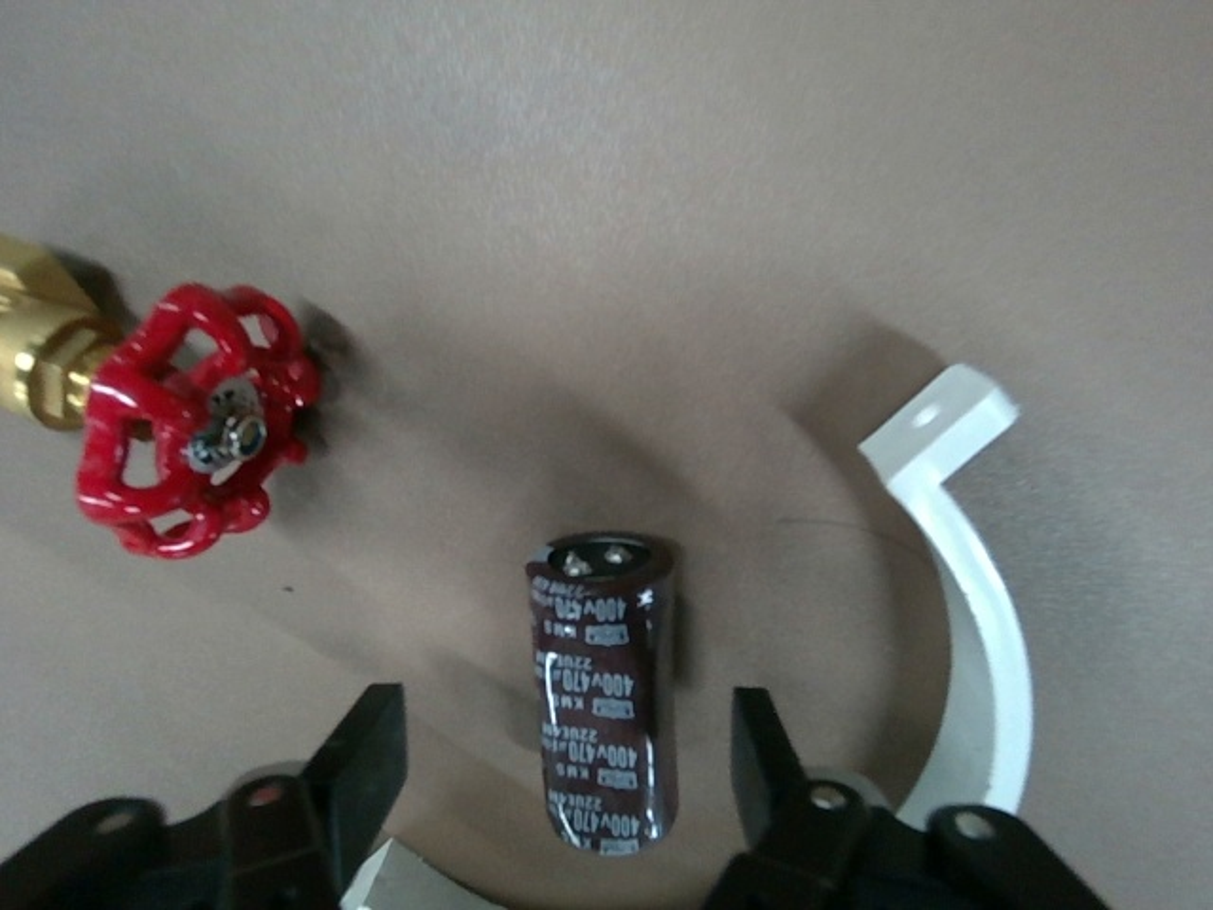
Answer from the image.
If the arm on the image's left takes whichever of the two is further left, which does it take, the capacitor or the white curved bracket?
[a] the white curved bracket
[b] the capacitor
b

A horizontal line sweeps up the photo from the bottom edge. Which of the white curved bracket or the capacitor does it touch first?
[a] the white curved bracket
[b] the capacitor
b

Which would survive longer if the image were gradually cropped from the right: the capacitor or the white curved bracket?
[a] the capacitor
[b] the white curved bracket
a

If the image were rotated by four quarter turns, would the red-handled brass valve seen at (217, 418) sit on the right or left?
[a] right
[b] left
b

